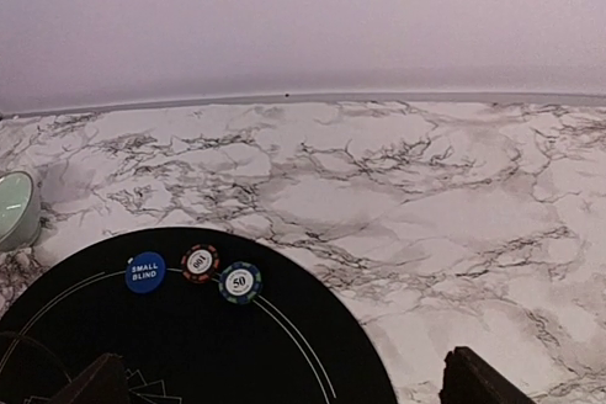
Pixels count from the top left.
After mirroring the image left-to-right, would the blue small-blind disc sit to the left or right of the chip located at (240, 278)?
right
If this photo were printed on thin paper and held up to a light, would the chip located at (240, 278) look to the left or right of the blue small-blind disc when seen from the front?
right
